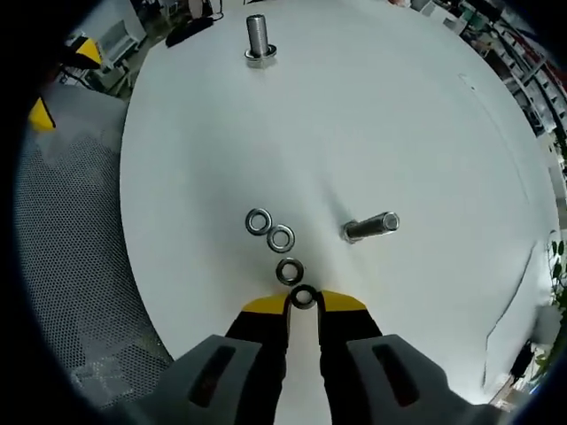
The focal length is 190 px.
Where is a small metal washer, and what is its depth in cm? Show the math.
Pixel: (280, 227)
Opposite edges: (280, 224), (280, 252)
Apparent size = 252 - 224 = 28 px
Physical size ≈ 2.0 cm
Depth = focal length · physical size / apparent size = 190 · 2.0 / 28 = 13.6 cm
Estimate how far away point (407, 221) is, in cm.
13.4
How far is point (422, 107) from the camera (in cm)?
16.0
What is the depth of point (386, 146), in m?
0.15
